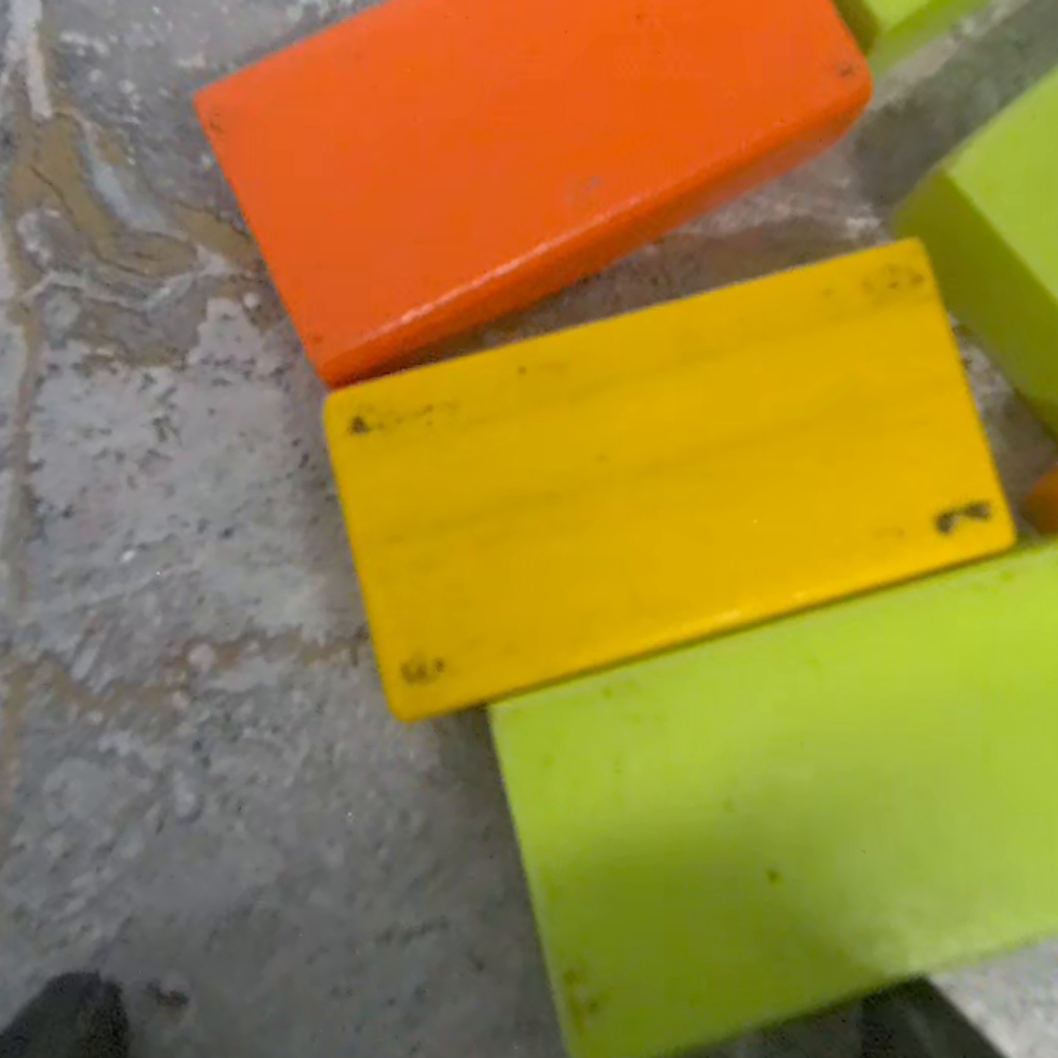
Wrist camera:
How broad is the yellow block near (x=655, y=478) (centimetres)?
2.7 cm
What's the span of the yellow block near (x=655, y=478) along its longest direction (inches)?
2.2 in
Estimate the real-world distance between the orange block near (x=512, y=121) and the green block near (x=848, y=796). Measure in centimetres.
6.3 cm
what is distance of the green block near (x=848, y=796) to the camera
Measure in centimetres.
8.5 cm
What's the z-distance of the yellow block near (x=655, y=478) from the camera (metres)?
0.089 m
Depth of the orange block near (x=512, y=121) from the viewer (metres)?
0.094 m
